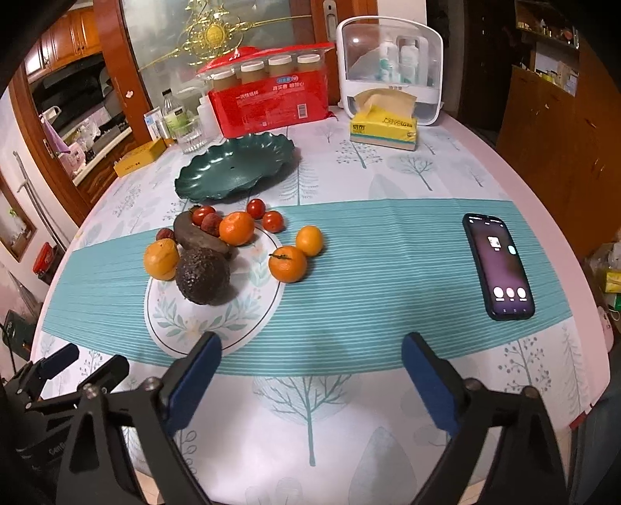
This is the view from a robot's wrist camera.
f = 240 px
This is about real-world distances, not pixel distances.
distance between the spot at (x=325, y=173) and the spot at (x=209, y=432): 39 centimetres
nearest to cam (the spot at (x=210, y=290)|the spot at (x=224, y=167)): the spot at (x=210, y=290)
range the spot at (x=204, y=210) to the spot at (x=344, y=66): 45 centimetres
